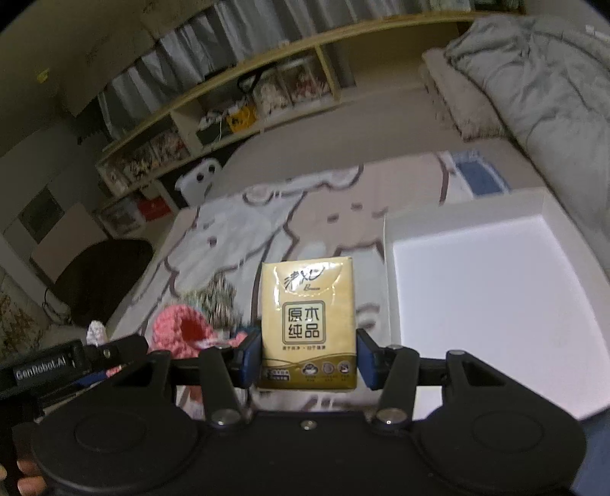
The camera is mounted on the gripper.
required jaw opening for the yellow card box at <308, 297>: 0.042 metres
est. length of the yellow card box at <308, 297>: 0.059 metres
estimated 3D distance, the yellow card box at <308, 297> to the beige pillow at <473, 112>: 0.708 metres
